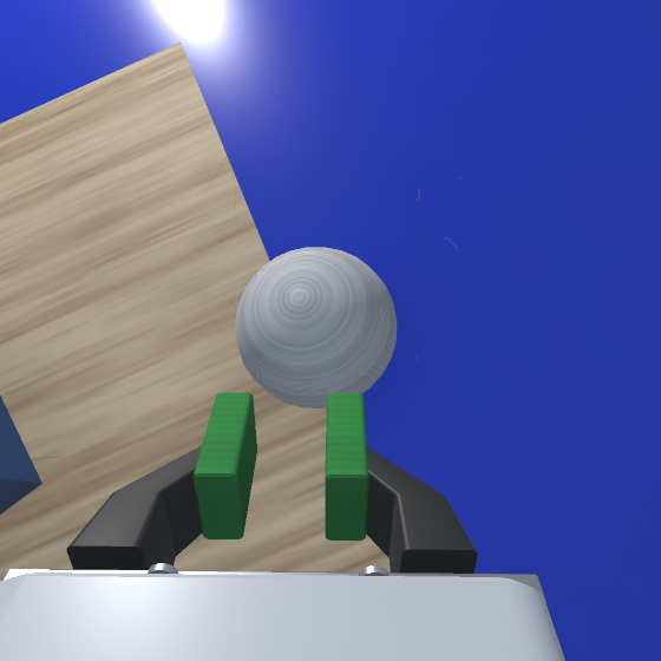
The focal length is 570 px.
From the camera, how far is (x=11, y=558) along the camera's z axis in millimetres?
266

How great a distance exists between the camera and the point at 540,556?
0.757 feet

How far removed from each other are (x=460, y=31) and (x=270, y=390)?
0.238 meters

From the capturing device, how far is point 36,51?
1.240ft

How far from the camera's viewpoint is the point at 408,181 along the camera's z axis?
29.8 cm

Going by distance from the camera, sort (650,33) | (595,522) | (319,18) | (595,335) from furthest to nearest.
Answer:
(319,18) > (650,33) > (595,335) > (595,522)

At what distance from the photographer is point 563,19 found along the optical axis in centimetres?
31.6

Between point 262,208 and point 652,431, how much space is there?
21.3cm

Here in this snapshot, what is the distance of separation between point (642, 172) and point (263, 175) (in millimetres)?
192

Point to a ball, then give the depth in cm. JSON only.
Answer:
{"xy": [315, 326], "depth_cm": 20.8}

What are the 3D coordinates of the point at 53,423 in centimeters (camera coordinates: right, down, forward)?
(-13.8, 4.6, 28.5)

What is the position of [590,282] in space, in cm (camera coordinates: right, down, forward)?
(12.0, -2.2, 26.5)

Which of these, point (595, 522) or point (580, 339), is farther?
point (580, 339)

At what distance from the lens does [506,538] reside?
0.235 meters

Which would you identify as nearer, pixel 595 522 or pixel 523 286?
pixel 595 522

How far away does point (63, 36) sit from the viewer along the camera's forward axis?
0.379 m

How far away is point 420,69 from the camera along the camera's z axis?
321 millimetres

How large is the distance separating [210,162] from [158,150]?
35mm
